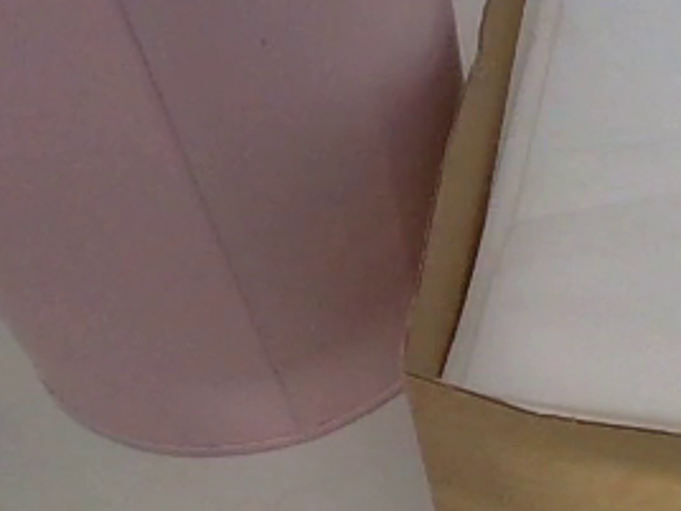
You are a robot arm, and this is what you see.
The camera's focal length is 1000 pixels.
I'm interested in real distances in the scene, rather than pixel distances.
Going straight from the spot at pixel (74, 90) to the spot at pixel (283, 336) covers 0.057 m.
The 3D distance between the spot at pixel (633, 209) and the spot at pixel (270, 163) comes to 0.057 m.
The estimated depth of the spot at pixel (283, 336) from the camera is 0.175 m.
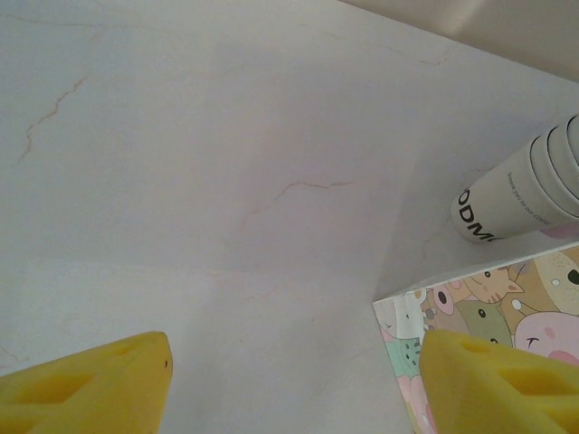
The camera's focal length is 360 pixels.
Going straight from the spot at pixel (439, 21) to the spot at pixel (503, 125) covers 0.181 m.
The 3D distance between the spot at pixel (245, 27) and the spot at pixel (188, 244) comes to 0.265 m.
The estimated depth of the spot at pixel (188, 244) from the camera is 0.294 m.
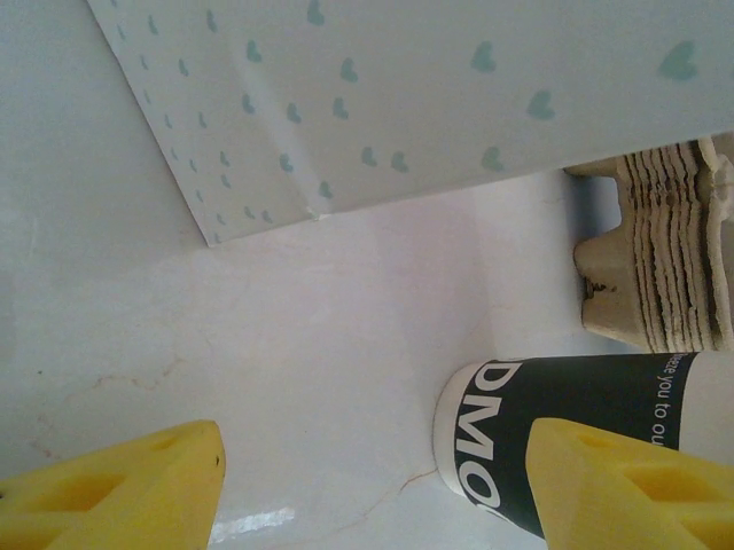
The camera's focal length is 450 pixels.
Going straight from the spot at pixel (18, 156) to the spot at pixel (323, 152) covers 0.076 m.
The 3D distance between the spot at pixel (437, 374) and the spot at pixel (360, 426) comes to 0.048 m.
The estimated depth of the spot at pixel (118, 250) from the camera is 0.114 m.
